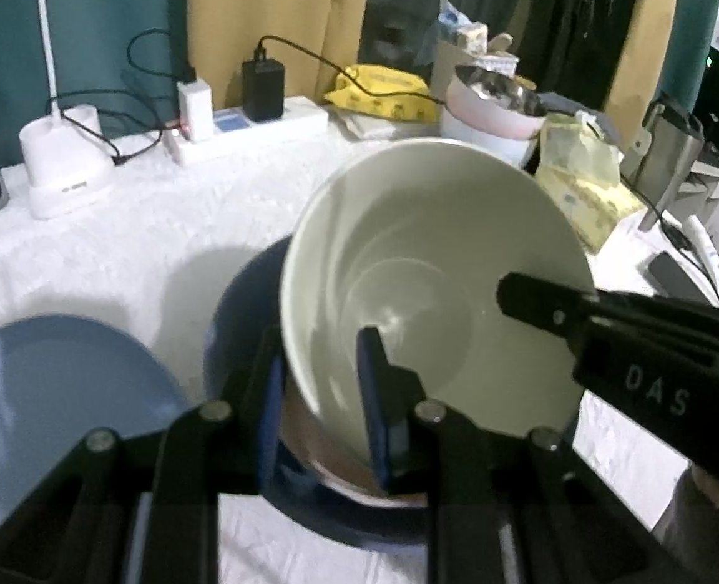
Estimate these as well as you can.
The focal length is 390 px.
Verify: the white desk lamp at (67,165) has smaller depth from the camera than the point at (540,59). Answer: Yes
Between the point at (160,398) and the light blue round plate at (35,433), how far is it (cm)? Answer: Straight line: 9.2cm.
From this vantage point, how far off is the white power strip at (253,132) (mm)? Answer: 383mm or so.
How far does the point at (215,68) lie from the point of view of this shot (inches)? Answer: The depth is 14.1in.
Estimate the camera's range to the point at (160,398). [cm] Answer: I'd estimate 17.1cm.
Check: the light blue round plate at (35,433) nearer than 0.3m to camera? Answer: Yes
